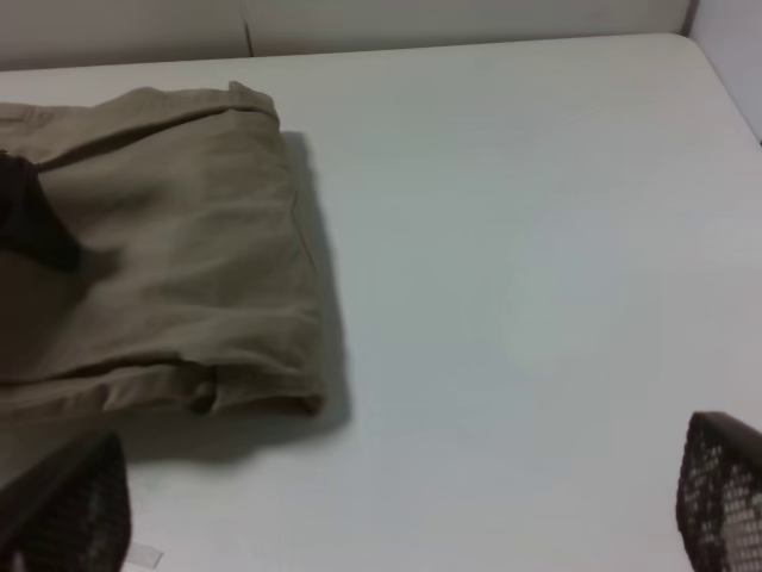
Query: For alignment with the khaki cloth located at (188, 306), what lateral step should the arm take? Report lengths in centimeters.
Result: From here, 11 centimeters to the left.
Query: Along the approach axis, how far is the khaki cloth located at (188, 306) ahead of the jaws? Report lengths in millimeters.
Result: 262 millimeters along the approach axis.
